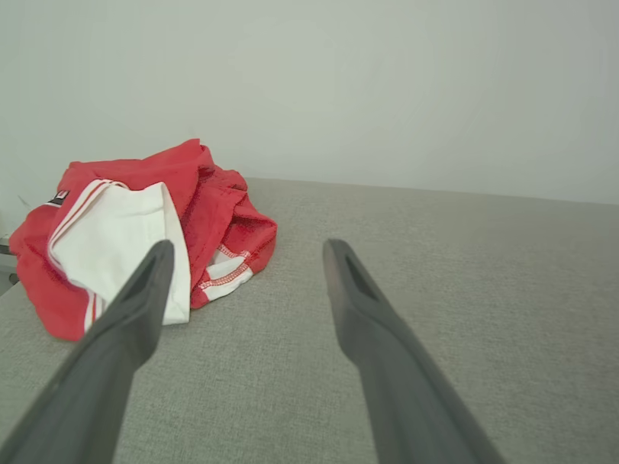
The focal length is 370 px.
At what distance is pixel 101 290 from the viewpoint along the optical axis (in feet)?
0.786

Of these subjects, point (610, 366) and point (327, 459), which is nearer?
point (327, 459)

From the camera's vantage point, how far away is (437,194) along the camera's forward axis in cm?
48.3

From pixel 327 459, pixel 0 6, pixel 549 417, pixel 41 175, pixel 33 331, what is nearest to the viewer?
pixel 327 459

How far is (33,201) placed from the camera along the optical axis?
0.777m

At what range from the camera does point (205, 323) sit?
26.8cm

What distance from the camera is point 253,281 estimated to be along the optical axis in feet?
1.012

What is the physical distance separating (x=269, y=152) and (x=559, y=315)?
50.6 cm

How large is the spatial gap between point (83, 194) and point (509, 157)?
632 mm

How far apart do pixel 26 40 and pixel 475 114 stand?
2.657 feet

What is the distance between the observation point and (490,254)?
1.173 feet

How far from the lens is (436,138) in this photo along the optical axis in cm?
64.9

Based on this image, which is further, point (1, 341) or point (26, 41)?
point (26, 41)

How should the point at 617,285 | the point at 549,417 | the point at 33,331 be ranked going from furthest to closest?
the point at 617,285
the point at 33,331
the point at 549,417

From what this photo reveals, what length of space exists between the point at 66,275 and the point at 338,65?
0.521 meters

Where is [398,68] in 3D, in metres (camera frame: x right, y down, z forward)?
(0.133, -0.253, 0.607)

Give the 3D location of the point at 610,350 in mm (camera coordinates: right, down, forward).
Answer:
(195, 78, 269)

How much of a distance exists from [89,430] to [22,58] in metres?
0.864

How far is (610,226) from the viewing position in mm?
429

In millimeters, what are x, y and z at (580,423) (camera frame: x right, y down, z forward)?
(151, 107, 226)

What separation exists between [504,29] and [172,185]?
531 millimetres

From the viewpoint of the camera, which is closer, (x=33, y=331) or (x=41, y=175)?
(x=33, y=331)

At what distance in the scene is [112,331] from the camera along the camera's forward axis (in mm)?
69
